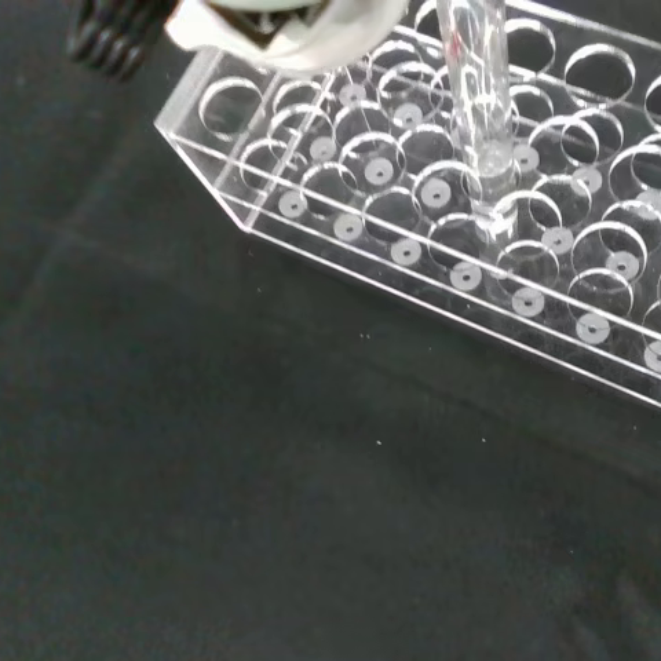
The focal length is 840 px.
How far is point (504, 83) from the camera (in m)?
0.227
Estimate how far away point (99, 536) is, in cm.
28.9
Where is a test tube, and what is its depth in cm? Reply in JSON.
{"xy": [471, 24], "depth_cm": 19.9}
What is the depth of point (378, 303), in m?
0.302
